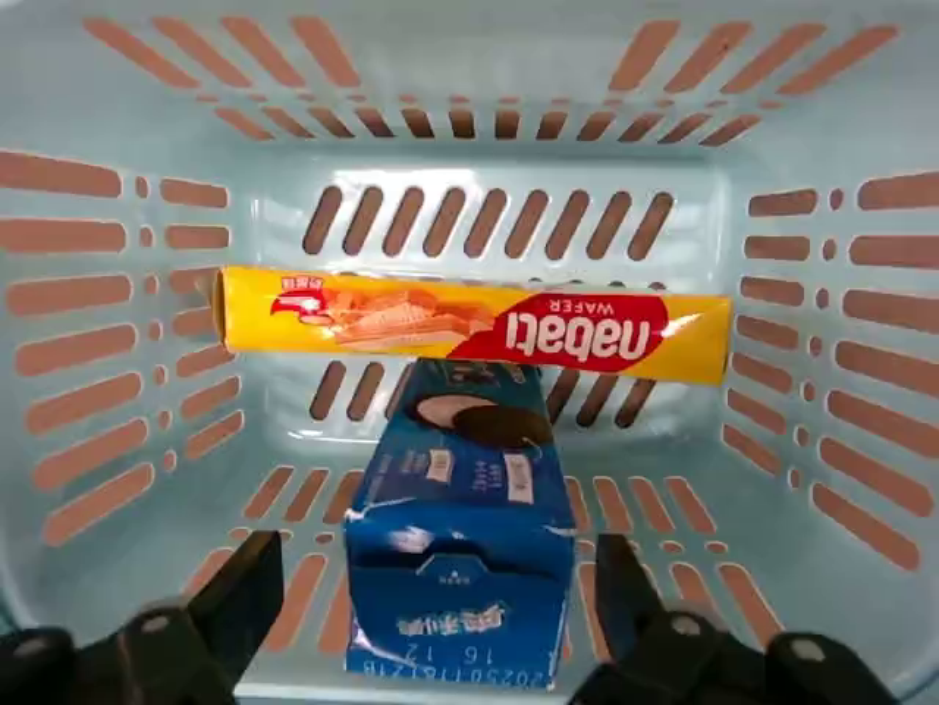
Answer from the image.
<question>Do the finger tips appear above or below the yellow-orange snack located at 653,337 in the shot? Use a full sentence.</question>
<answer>The finger tips appear below the yellow-orange snack located at 653,337 in the shot.</answer>
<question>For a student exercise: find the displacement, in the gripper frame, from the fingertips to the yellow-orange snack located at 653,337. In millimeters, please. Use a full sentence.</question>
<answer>Relative to the gripper's fingertips, the yellow-orange snack located at 653,337 is positioned 76mm right, 52mm up and 67mm forward.</answer>
